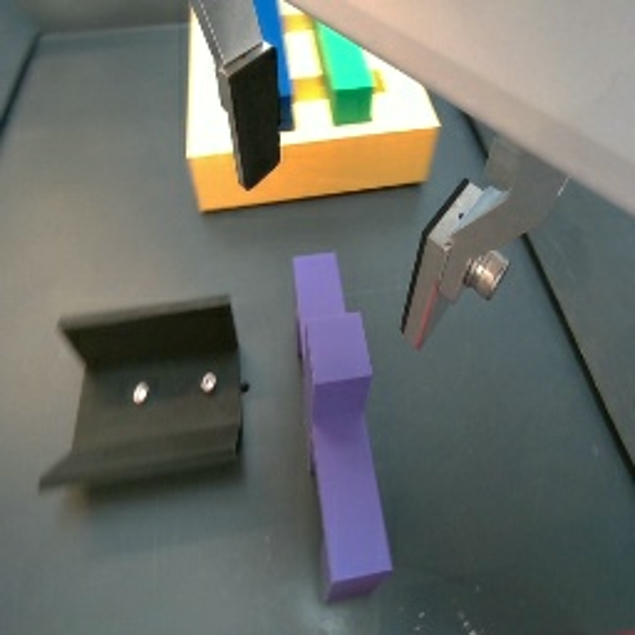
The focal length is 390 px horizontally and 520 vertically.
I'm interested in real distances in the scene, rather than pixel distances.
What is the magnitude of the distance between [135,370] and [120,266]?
93mm

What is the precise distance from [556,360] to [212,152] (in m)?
0.32

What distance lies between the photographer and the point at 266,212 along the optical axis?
15.12 inches

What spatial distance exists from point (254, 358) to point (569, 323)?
0.862 feet

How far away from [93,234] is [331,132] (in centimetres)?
23.8

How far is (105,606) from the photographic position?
0.24 m

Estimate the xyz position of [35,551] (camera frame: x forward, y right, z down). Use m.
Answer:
(0.248, -0.178, 0.114)

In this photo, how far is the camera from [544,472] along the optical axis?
10.85 inches

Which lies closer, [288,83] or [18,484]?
[18,484]

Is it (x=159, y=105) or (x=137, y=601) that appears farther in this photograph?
(x=159, y=105)

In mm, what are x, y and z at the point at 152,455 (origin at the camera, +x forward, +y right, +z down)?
(244, -100, 66)

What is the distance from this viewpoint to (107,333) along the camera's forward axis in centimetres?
27.6

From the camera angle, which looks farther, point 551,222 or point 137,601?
point 551,222

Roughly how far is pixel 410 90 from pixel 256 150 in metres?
0.29

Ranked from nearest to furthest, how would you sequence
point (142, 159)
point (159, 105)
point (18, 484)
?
point (18, 484) < point (142, 159) < point (159, 105)

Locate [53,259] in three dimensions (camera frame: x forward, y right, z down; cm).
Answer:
(35.5, -23.8, -4.0)

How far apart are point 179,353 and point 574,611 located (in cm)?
29.8

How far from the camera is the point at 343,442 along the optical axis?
0.21 metres

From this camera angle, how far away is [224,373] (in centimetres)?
29.9

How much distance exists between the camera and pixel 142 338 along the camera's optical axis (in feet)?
0.93

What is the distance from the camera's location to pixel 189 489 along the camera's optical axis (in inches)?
10.52

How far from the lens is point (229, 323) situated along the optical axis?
29.1cm

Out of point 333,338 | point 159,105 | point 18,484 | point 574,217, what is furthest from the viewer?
point 159,105
